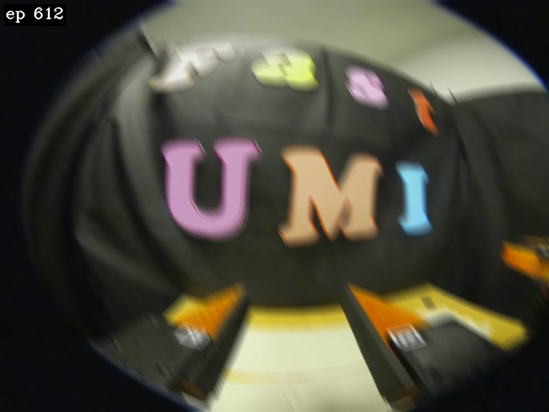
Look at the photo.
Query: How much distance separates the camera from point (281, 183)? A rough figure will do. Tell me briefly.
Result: I'd say 23 in.
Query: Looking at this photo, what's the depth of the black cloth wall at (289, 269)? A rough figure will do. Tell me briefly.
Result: About 25 in from the camera.
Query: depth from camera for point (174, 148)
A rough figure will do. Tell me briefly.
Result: Estimated at 22 in.
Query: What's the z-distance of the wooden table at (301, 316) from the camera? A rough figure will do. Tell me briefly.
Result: Somewhere near 23 in.
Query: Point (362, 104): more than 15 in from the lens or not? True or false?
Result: true
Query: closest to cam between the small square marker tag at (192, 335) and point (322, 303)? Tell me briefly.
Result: Going with the small square marker tag at (192, 335).
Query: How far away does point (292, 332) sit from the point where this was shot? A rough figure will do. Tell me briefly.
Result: About 19 in.
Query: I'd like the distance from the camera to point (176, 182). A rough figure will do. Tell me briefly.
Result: I'd say 23 in.
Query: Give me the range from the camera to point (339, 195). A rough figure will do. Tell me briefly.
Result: Point (339, 195) sits about 23 in away.
